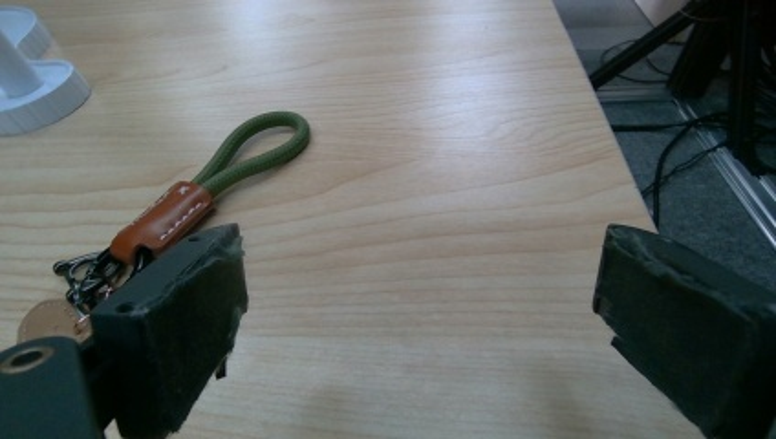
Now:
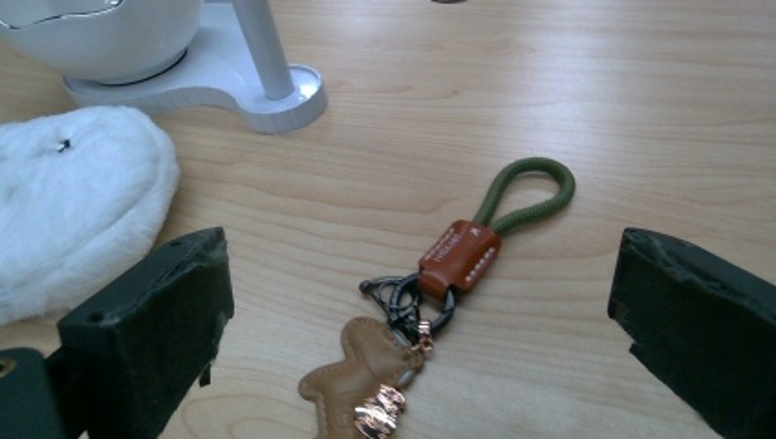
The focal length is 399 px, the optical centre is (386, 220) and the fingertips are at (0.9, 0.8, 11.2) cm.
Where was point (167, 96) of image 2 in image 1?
out of view
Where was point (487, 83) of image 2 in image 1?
[258, 55]
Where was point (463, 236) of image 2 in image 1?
[168, 196]
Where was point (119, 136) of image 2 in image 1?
out of view
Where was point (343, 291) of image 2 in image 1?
[43, 279]
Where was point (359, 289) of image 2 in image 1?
[54, 272]
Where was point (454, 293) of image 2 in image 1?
[144, 254]
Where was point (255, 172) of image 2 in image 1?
out of view
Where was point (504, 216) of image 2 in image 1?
[223, 171]
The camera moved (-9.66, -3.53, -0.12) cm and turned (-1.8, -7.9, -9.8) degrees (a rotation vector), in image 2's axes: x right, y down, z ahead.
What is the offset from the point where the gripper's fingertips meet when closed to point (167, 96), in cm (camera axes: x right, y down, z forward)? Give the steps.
In image 1: out of view, so can't triangulate
Estimated depth ~ 28.1 cm
Right of the camera ~ -15.6 cm
Down from the camera ~ -8.9 cm
Offset = (right, down, depth) - fingertips = (-15.6, -8.9, 28.1) - (0.9, 0.8, 11.2) = (-16.5, -9.7, 16.9) cm
If I closed now, would that point be between the fingertips? no
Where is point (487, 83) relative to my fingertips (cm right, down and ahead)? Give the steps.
In image 1: (258, 55)
Lens distortion: small
Without the rotation = (258, 55) rotated by (1.8, 7.9, 9.8) degrees = (345, 31)
Shift in x = 345 - 487 = -142 px
Pixels from centre = 345 - 386 = -41 px
Depth = (focal length * move right - pixels from centre * move ahead) / shift = (399 * (-9.66) - (-41) * (-0.12)) / (-142) = (-3854.34 - 4.92) / (-142) = -3859.26 / (-142) = 27.2 cm
Right of the camera = (x - centre x) * depth / focal length = (487 - 386) * 27.2 / 399 = 6.9 cm
Down from the camera = (y - centre y) * depth / focal length = (83 - 220) * 27.2 / 399 = -9.3 cm
Offset = (right, down, depth) - fingertips = (6.9, -9.3, 27.2) - (0.9, 0.8, 11.2) = (6.0, -10.1, 16.0) cm
If I closed now, would that point be between the fingertips? no
